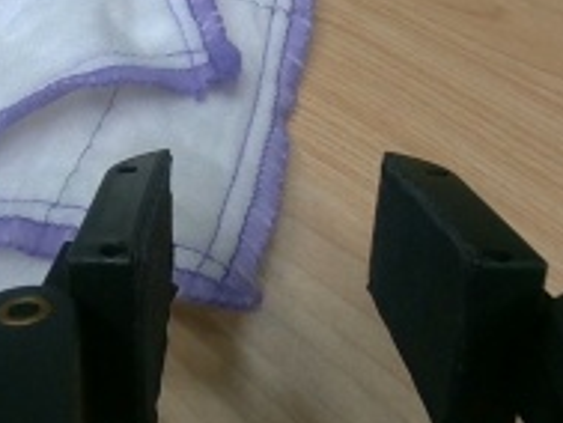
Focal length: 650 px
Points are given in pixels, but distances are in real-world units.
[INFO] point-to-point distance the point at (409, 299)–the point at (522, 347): 0.017 meters
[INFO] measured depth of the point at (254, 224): 0.145 meters
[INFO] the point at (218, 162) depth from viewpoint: 0.150 meters
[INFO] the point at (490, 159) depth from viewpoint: 0.176 meters
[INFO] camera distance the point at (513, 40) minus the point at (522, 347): 0.123 meters
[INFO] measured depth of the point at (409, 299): 0.094 meters
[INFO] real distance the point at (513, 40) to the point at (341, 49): 0.054 meters
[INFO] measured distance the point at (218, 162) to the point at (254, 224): 0.017 meters
